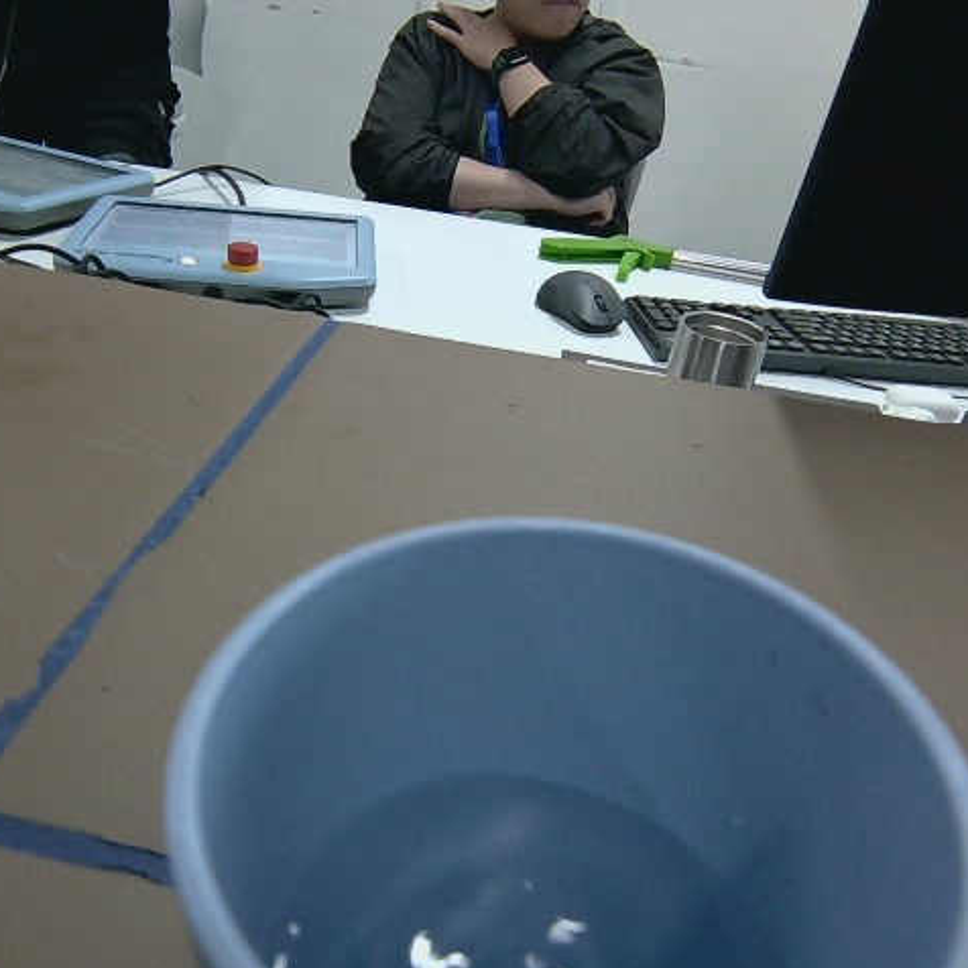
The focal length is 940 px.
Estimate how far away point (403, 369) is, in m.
0.54
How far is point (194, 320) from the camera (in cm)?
57.1
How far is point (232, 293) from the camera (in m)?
0.86
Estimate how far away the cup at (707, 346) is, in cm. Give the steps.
Real size ≈ 5.6 cm
Endpoints: (676, 340), (764, 357)
Size in the image = sqrt((764 - 676)^2 + (357 - 340)^2) = 90 px
Distance = focal length * real size / size in the image = 940 * 5.6 / 90 = 58.5 cm
